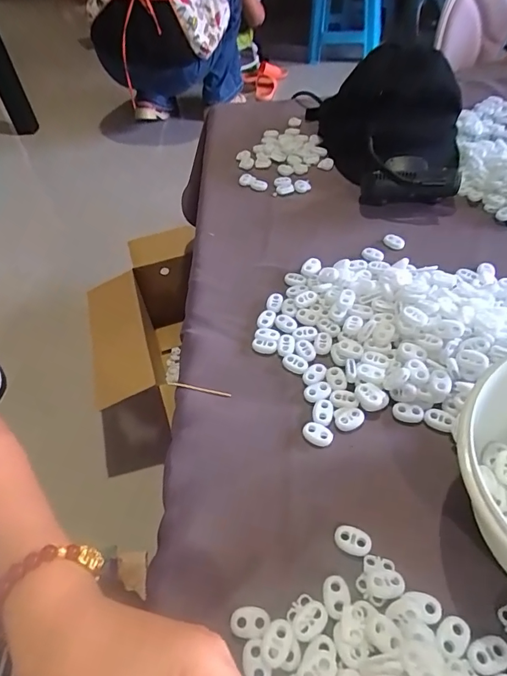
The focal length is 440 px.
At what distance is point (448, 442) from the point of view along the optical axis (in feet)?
1.039

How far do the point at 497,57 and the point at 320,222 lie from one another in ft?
2.211

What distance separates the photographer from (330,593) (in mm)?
257

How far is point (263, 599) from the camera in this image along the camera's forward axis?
259mm

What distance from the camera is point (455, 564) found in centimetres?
27.0

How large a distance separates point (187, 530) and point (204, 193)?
1.394 ft

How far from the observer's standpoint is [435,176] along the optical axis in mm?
459

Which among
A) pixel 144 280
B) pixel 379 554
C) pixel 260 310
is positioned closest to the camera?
pixel 379 554

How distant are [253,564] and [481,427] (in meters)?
0.182

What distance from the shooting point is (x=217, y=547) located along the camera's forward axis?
0.278m

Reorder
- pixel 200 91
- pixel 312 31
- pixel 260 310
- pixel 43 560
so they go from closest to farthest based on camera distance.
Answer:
pixel 43 560 → pixel 260 310 → pixel 200 91 → pixel 312 31

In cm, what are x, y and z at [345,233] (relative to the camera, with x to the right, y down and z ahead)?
(10.3, -11.7, 49.3)

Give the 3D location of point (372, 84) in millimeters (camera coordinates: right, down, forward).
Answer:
(141, -302, 523)

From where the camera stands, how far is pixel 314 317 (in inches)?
15.77

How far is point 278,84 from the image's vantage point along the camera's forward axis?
6.991 feet

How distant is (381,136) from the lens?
0.544m

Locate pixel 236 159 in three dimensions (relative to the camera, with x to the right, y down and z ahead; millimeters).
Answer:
(-24, -251, 617)

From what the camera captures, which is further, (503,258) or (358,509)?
(503,258)

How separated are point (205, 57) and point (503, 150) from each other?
4.431 feet

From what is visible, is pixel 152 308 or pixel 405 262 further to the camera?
pixel 152 308

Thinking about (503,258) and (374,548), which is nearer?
(374,548)

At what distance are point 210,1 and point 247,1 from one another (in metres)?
0.205

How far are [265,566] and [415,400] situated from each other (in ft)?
0.531
